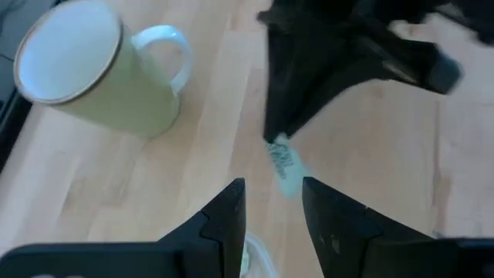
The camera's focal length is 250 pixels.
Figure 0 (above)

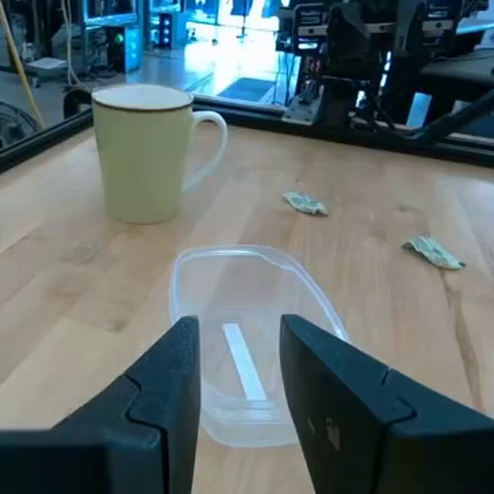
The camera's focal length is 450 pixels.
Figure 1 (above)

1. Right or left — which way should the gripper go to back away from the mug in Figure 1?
right
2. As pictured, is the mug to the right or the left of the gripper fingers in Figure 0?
left
